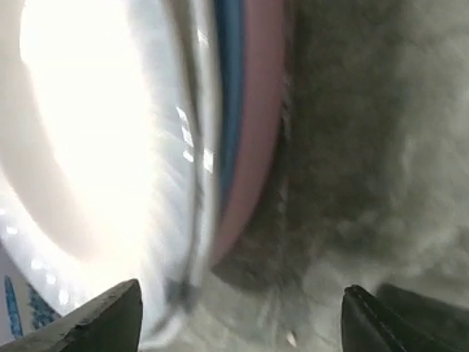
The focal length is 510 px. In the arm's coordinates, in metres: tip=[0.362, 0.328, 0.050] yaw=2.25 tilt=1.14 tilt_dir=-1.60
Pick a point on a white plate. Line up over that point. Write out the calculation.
White plate: at (43, 26)
Spot straight below the gripper: (333, 275)
Error right in the picture ≈ -0.106 m
Error up in the picture ≈ 0.085 m
Picture right, in the arm's axes = (cos(yaw), sin(yaw)) = (cos(2.25), sin(2.25)) = (-0.628, 0.778)
Picture up, in the arm's axes = (-sin(yaw), cos(yaw)) = (-0.778, -0.628)
Move = error right × picture right + error up × picture up = -0.106 × (-0.628, 0.778) + 0.085 × (-0.778, -0.628) = (0.000, -0.136) m
New position = tip + move = (0.362, 0.328) + (0.000, -0.136) = (0.362, 0.192) m
Length of the move = √(0.000² + (-0.136)²) = 0.136 m
Lined up before moving (within 0.02 m)? 0.136 ≥ 0.02, so no
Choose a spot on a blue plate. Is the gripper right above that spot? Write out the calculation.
Blue plate: at (230, 11)
Spot straight below the gripper: (333, 275)
Error right in the picture ≈ 0.014 m, ignoring height (the point only appears left of the landing spot because of the viewpoint)
Error up in the picture ≈ 0.075 m
Picture right, in the arm's axes = (cos(yaw), sin(yaw)) = (cos(2.25), sin(2.25)) = (-0.628, 0.778)
Picture up, in the arm's axes = (-sin(yaw), cos(yaw)) = (-0.778, -0.628)
Move = error right × picture right + error up × picture up = 0.014 × (-0.628, 0.778) + 0.075 × (-0.778, -0.628) = (-0.067, -0.036) m
New position = tip + move = (0.362, 0.328) + (-0.067, -0.036) = (0.295, 0.292) m
Length of the move = √((-0.067)² + (-0.036)²) = 0.076 m
Lined up (within 0.02 m)? 0.076 ≥ 0.02, so no
